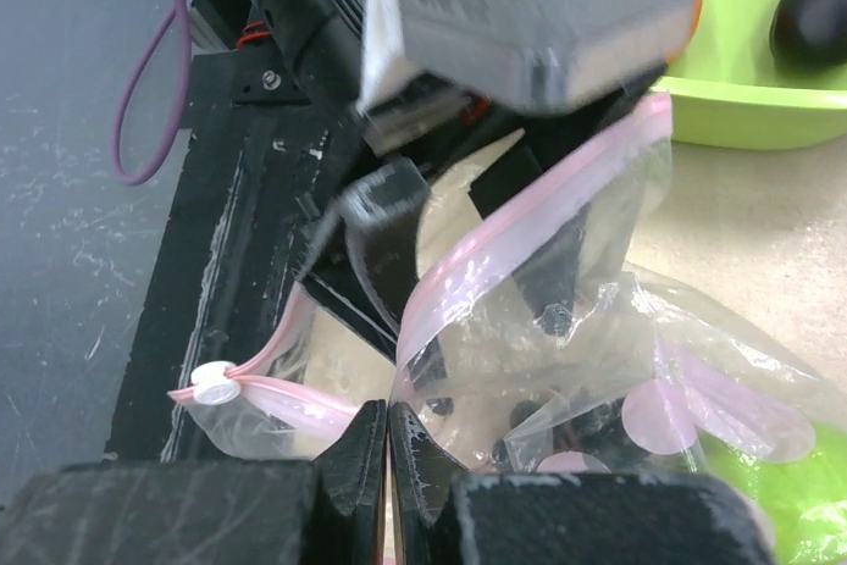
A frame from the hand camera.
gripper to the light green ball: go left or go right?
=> right
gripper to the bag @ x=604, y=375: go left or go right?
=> right
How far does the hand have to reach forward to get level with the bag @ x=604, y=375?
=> approximately 0.038 m
